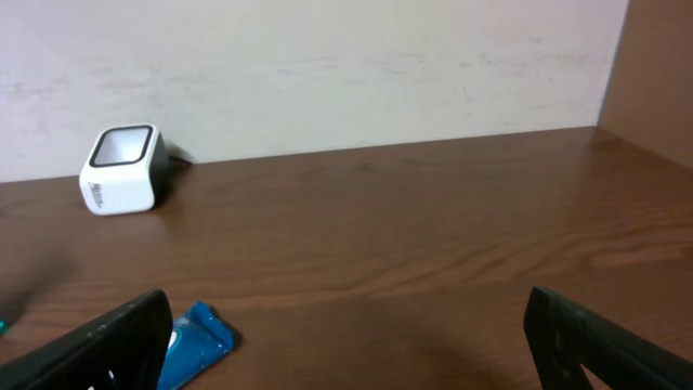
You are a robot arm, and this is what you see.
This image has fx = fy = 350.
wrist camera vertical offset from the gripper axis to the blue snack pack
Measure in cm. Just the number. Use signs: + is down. 14.2
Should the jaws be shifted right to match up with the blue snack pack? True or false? false
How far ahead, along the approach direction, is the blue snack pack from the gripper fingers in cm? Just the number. 12.2
